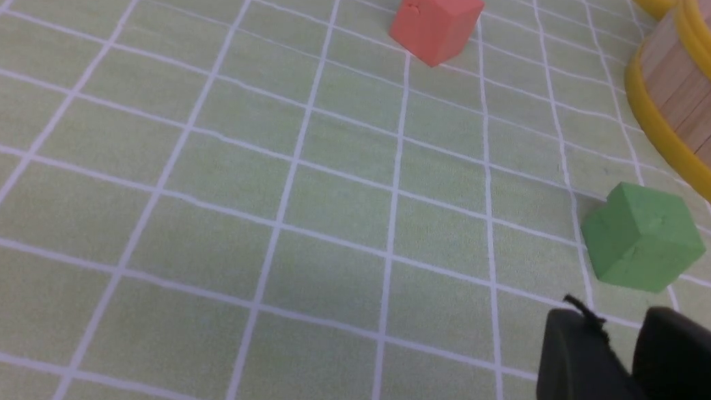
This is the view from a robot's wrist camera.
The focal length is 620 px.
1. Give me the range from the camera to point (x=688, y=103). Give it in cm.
about 36.3 cm
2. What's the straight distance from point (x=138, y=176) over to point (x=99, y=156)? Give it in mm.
about 17 mm
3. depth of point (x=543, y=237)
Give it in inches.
about 11.6 in
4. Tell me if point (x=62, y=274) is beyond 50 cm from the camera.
no
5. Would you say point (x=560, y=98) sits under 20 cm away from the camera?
no
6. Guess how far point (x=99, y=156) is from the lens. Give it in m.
about 0.247 m
